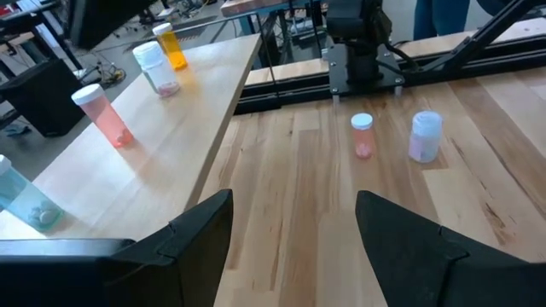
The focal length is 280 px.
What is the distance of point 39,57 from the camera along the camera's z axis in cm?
305.9

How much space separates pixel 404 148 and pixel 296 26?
2498mm

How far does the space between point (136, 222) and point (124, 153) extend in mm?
100

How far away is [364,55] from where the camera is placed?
0.468 m

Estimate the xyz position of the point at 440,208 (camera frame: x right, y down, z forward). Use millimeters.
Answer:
(183, 58, 303)

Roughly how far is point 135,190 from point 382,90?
42.2 centimetres

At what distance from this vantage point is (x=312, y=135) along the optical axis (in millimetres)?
454

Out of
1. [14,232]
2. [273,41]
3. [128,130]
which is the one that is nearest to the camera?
[14,232]

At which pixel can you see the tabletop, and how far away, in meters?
(342, 212), 0.331 meters

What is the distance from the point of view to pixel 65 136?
2.603 metres

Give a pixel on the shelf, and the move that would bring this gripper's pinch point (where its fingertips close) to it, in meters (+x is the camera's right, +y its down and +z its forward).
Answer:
[162,128], offset (-0.129, -0.048, 0.181)

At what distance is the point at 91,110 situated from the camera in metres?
0.265

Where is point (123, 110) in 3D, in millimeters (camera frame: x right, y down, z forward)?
(-194, -58, 352)

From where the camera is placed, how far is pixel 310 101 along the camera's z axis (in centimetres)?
52.9

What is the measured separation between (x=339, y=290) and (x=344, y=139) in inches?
8.97

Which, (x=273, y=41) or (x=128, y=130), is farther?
(x=273, y=41)

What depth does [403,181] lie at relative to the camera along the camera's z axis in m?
0.343

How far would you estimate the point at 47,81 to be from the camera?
253.1 centimetres

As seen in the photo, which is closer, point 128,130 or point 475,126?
point 128,130

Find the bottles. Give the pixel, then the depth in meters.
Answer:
[363, 135], 0.364 meters
